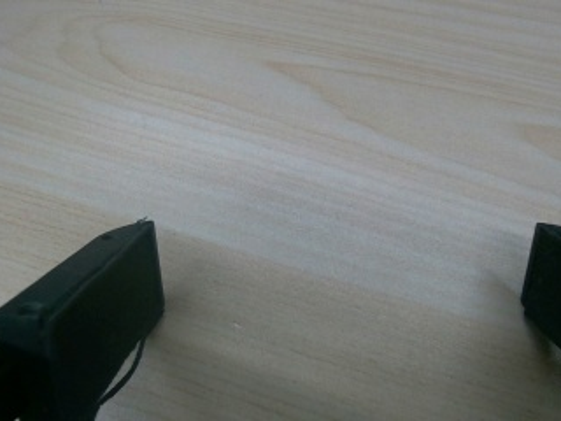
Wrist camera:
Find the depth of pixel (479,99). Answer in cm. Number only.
12.5

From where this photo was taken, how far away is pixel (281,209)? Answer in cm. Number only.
11.1

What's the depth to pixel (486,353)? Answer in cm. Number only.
8.9

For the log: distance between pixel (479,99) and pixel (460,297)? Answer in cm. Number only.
7.1

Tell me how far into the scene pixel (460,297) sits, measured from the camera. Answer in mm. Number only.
96

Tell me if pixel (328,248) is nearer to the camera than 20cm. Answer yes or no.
yes

